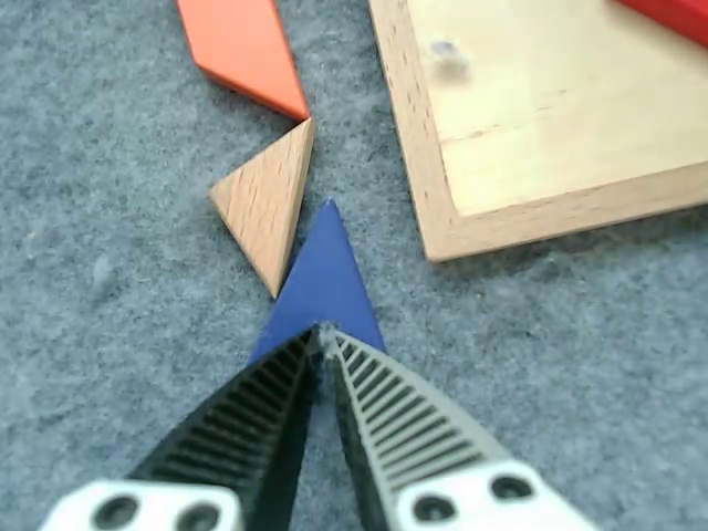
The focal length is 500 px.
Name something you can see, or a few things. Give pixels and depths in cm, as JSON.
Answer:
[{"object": "bare wooden triangle", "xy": [267, 204], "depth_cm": 13.1}, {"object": "tray", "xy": [531, 123], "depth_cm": 13.0}, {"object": "orange parallelogram", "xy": [238, 45], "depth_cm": 13.4}, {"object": "dark blue triangle", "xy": [323, 271], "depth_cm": 12.9}]

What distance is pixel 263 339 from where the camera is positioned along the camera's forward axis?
5.13 inches

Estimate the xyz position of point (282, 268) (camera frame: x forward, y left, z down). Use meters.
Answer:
(0.131, 0.019, 0.001)

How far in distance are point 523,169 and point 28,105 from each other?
0.480 ft

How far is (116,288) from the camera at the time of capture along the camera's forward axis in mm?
144

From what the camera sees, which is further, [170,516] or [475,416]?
[475,416]

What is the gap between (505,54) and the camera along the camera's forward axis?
132mm

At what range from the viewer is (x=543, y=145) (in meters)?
0.130

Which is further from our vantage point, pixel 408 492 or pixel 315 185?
pixel 315 185

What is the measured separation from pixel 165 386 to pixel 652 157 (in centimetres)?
14.3

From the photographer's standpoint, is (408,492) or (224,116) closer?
(408,492)

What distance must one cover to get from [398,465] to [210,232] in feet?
0.288

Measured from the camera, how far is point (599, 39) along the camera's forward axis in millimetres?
129

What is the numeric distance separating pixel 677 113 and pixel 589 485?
96mm

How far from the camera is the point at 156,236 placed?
14.4cm

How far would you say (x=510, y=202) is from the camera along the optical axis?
13.0cm

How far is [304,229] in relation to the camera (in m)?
0.139

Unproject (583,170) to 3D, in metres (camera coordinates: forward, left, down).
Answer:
(0.128, -0.059, -0.024)
